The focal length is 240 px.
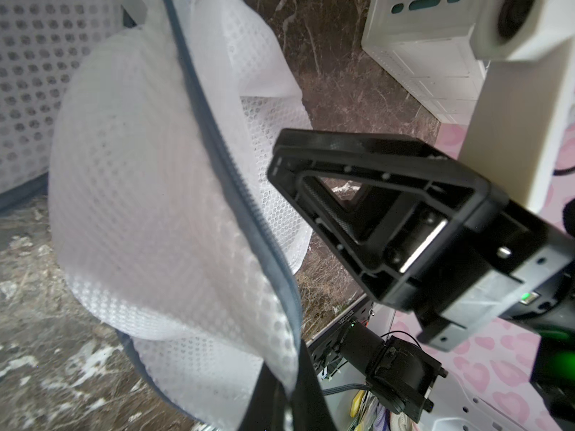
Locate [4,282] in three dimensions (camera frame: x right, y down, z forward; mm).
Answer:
(-130, 28, 110)

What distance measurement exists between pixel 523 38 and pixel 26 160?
7.79 inches

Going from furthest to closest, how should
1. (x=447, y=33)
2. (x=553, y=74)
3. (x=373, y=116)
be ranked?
(x=373, y=116), (x=447, y=33), (x=553, y=74)

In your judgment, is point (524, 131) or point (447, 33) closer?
point (524, 131)

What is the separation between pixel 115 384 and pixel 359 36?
0.324m

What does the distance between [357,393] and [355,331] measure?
15.76 inches

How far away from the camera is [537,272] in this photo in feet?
0.277

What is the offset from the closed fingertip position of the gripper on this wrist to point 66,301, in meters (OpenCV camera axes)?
(-0.119, -0.007, 0.034)

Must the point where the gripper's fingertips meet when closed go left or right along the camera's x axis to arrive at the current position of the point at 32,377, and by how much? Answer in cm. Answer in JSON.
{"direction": "left", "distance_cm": 13.7}

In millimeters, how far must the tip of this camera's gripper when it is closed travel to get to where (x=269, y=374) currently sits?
33

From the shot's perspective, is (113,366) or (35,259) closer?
(35,259)

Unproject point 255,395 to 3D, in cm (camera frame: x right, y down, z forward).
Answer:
(-0.8, 4.2, 6.0)

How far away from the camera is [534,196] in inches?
3.50

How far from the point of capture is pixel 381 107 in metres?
0.284

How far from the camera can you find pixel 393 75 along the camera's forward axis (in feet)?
0.903

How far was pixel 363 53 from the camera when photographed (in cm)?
23.1

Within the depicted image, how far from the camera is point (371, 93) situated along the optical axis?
0.262 m

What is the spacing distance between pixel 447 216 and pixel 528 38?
62 millimetres

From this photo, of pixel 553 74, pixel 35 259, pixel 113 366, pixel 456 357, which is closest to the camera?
pixel 553 74

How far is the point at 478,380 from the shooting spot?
0.568m

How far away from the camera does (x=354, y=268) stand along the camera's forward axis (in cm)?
10.9

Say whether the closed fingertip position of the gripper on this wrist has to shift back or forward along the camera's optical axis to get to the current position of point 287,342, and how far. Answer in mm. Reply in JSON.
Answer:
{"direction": "back", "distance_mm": 30}

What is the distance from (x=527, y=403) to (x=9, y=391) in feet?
2.658

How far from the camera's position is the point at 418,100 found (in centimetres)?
34.8

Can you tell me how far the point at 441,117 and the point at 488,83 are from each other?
36.8cm

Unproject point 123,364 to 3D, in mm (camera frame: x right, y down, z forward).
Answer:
(-111, 95, 164)

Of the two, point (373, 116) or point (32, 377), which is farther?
point (373, 116)
